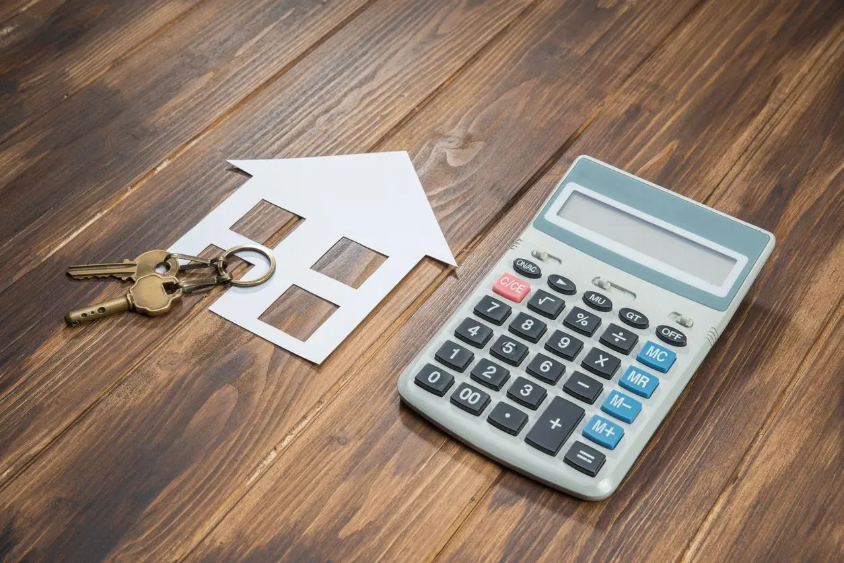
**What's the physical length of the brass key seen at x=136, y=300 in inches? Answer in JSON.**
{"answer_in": 2.1}

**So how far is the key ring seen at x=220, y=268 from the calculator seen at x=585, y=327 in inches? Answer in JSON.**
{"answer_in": 6.6}

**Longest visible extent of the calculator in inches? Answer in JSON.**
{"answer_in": 5.8}

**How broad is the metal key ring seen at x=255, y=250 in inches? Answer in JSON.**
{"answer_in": 1.0}

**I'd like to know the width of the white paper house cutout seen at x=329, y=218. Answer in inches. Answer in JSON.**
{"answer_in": 4.5}

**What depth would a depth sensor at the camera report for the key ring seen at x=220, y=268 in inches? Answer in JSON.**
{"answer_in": 24.9}

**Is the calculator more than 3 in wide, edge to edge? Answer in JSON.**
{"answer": true}

